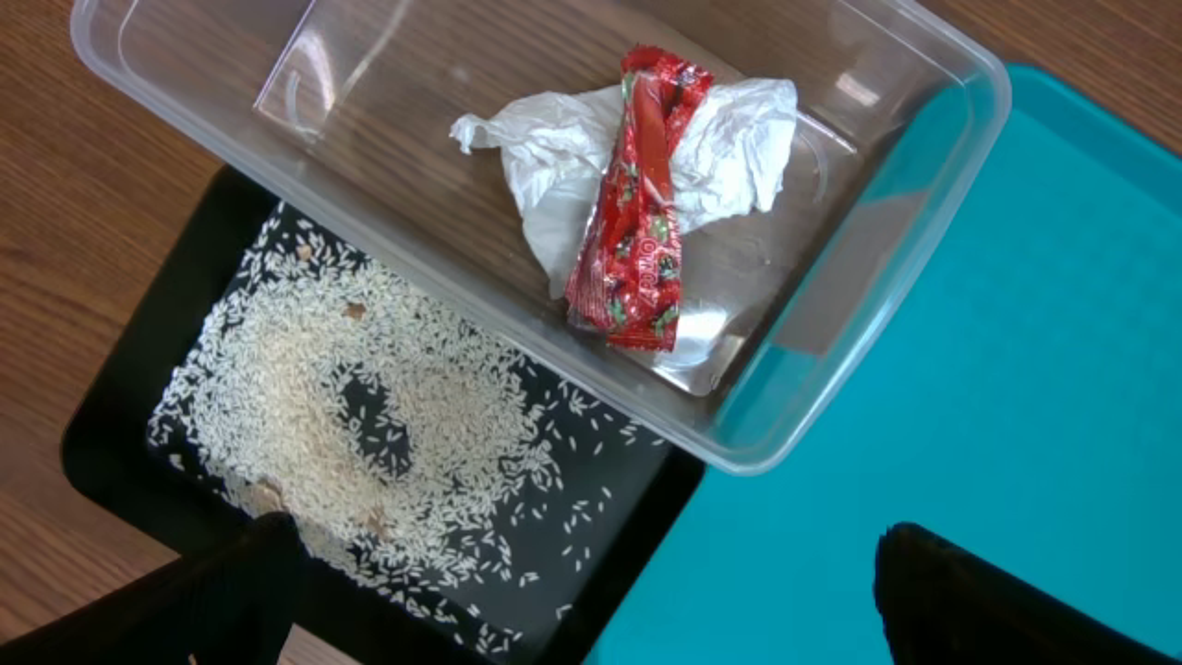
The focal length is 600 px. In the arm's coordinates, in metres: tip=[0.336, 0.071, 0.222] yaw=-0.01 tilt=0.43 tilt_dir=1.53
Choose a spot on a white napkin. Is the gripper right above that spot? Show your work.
White napkin: pixel (551, 132)
Where the gripper would land: (585, 388)
Offset right in the image ≈ -0.017 m
Offset up in the image ≈ 0.117 m
Image right, in the arm's axes = (cos(yaw), sin(yaw)) = (cos(-0.01), sin(-0.01)) = (1.000, -0.010)
Image up, in the arm's axes = (-sin(yaw), cos(yaw)) = (0.010, 1.000)
Move = offset right * image right + offset up * image up = -0.017 * (1.000, -0.010) + 0.117 * (0.010, 1.000) = (-0.016, 0.117) m
New position = tip + move = (0.336, 0.071) + (-0.016, 0.117) = (0.320, 0.188) m
Length of the move = sqrt((-0.016)^2 + 0.117^2) = 0.118 m
Lined up (within 0.02 m)? 0.118 >= 0.02, so no
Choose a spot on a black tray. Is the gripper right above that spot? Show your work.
Black tray: pixel (167, 507)
Where the gripper would land: (585, 388)
Offset right in the image ≈ -0.218 m
Offset up in the image ≈ -0.065 m
Image right, in the arm's axes = (cos(yaw), sin(yaw)) = (cos(-0.01), sin(-0.01)) = (1.000, -0.010)
Image up, in the arm's axes = (-sin(yaw), cos(yaw)) = (0.010, 1.000)
Move = offset right * image right + offset up * image up = -0.218 * (1.000, -0.010) + (-0.065) * (0.010, 1.000) = (-0.219, -0.063) m
New position = tip + move = (0.336, 0.071) + (-0.219, -0.063) = (0.117, 0.008) m
Length of the move = sqrt((-0.219)^2 + (-0.063)^2) = 0.228 m
Lined up (within 0.02 m)? 0.228 >= 0.02, so no
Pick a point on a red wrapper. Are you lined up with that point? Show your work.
Red wrapper: pixel (625, 278)
Where the gripper would land: (585, 388)
Offset right in the image ≈ 0.016 m
Offset up in the image ≈ 0.054 m
Image right, in the arm's axes = (cos(yaw), sin(yaw)) = (cos(-0.01), sin(-0.01)) = (1.000, -0.010)
Image up, in the arm's axes = (-sin(yaw), cos(yaw)) = (0.010, 1.000)
Move = offset right * image right + offset up * image up = 0.016 * (1.000, -0.010) + 0.054 * (0.010, 1.000) = (0.017, 0.054) m
New position = tip + move = (0.336, 0.071) + (0.017, 0.054) = (0.353, 0.125) m
Length of the move = sqrt(0.017^2 + 0.054^2) = 0.057 m
Lined up (within 0.02 m)? 0.057 >= 0.02, so no
